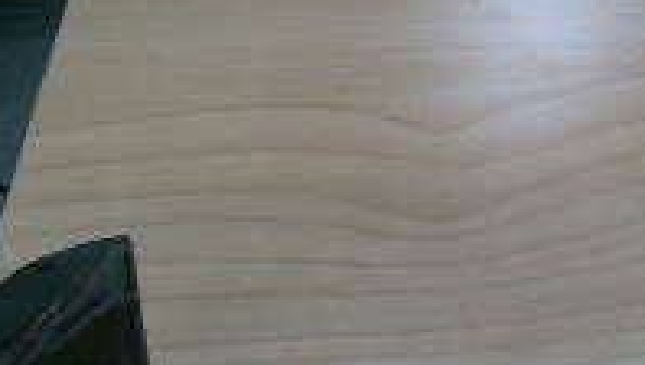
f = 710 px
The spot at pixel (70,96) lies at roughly 17.4 centimeters from the camera.
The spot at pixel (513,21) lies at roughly 17.9 centimeters from the camera.
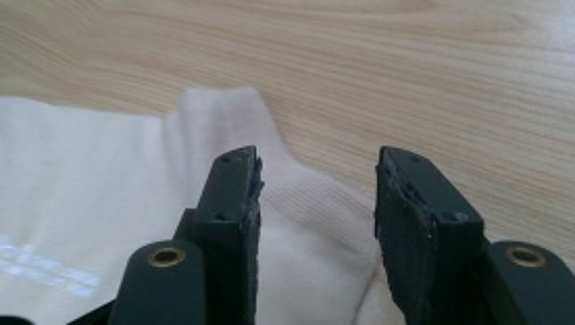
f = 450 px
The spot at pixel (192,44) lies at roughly 18.9 centimeters from the camera.
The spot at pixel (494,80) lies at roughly 15.4 centimeters from the camera.
